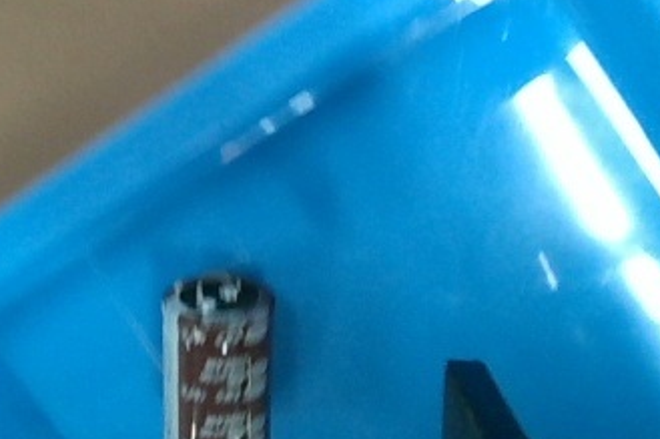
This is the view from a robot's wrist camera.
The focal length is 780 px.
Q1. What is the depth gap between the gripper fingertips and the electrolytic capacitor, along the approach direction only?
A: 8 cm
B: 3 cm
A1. B: 3 cm

